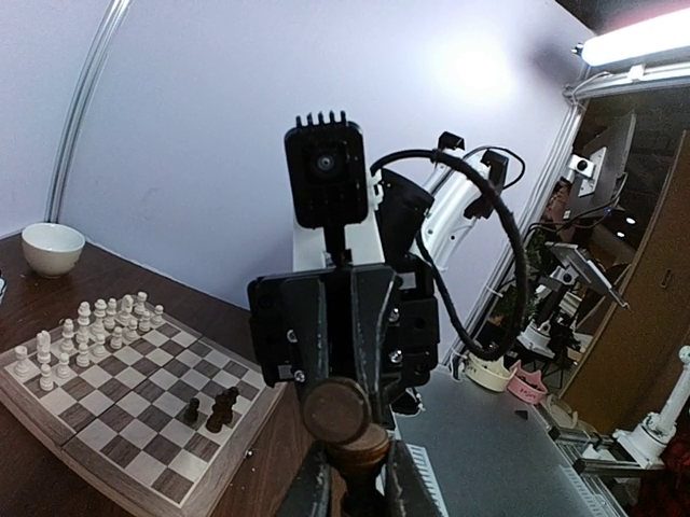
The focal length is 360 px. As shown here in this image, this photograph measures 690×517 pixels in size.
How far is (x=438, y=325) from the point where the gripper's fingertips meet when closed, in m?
0.112

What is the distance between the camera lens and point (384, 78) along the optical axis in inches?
25.78

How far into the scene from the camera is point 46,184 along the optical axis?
59.1cm

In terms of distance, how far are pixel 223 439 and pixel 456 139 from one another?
17.45 inches

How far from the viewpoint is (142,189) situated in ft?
2.192

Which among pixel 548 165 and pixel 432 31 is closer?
pixel 432 31

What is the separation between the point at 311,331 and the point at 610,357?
310.4 centimetres

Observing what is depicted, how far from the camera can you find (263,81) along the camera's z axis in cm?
63.6

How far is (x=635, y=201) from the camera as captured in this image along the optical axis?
8.838 feet

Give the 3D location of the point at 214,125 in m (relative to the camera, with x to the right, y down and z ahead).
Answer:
(-0.283, -0.288, 0.650)

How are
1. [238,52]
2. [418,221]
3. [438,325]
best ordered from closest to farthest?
[438,325]
[418,221]
[238,52]

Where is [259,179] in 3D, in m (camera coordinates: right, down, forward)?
(-0.191, -0.180, 0.690)

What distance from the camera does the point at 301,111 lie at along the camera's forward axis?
0.661 metres

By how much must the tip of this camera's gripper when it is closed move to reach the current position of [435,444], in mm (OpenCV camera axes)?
(126, 227, 434)

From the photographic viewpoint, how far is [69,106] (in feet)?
1.850

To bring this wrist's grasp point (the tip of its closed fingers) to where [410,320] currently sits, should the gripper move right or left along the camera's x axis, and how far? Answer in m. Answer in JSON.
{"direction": "right", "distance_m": 0.028}

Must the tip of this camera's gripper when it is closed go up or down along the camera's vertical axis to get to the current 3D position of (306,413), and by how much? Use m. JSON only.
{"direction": "up", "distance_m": 0.018}

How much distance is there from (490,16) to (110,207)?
3.065 ft

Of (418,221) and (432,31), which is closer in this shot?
(418,221)

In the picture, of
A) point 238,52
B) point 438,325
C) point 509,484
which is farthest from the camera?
point 238,52

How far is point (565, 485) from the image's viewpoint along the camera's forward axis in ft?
1.690

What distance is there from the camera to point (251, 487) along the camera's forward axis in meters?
0.325

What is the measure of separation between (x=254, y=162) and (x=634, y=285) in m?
2.944

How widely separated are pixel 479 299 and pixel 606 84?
1.830ft

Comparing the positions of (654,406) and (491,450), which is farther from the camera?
(654,406)

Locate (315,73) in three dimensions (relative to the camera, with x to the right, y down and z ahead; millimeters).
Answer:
(-79, -385, 641)

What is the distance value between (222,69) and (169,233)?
0.358m
